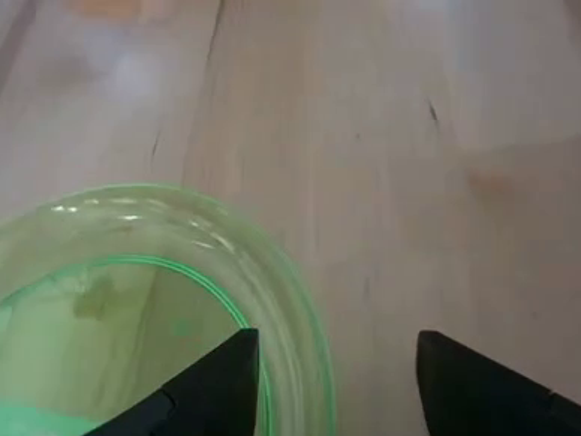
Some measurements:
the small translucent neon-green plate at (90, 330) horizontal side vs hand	Left.
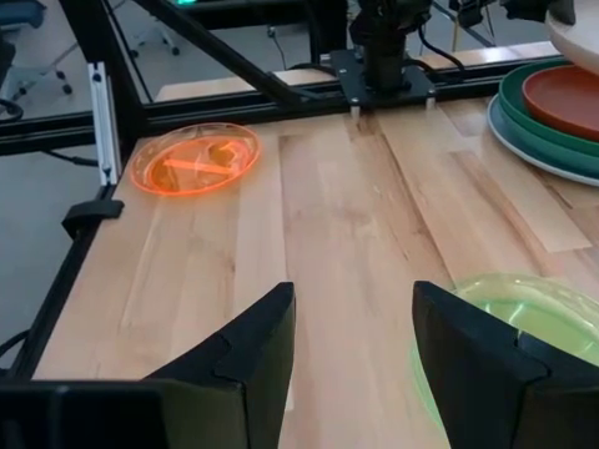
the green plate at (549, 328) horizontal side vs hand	Right.
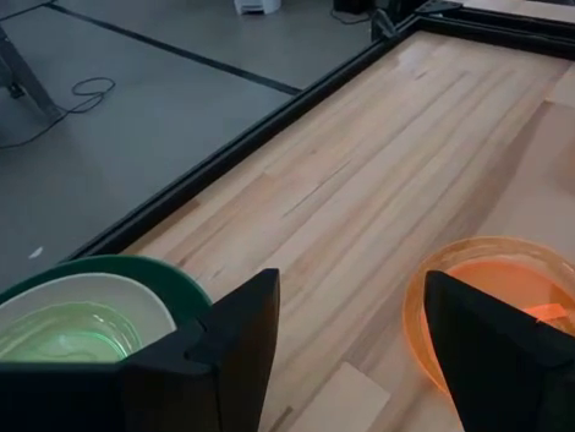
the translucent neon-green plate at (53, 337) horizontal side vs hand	Left.
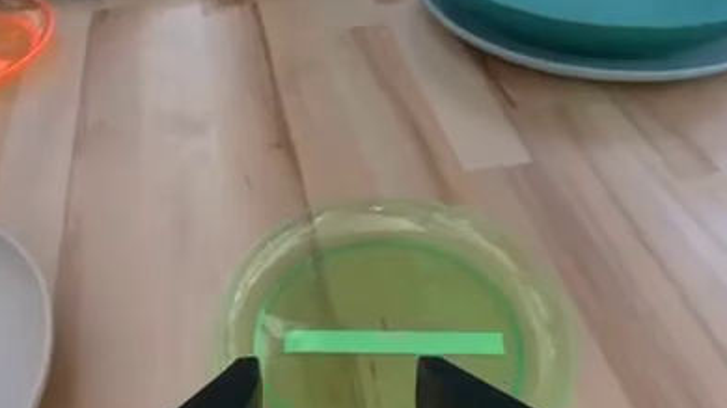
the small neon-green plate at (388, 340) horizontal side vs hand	Right.
